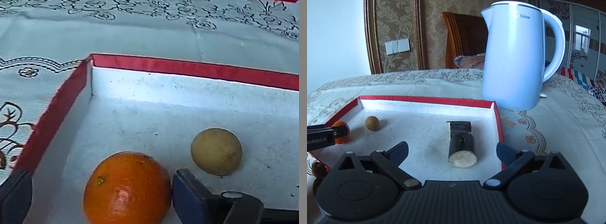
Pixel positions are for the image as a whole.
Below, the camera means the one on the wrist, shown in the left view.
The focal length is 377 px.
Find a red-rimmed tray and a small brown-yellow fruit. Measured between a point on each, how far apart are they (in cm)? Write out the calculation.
Red-rimmed tray: pixel (257, 77), depth ≈ 26.3 cm
Small brown-yellow fruit: pixel (216, 152), depth ≈ 20.6 cm
Difference across the image ≈ 6.7 cm
Depth difference = 26.3 − 20.6 = 5.7 cm
Total distance = √(difference across the image² + depth difference²) = √(6.7² + 5.7²) = 8.8 cm
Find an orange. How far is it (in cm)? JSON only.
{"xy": [128, 197], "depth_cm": 13.7}
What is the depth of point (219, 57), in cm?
36.0
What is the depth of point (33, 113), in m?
0.271
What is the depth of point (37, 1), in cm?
49.3
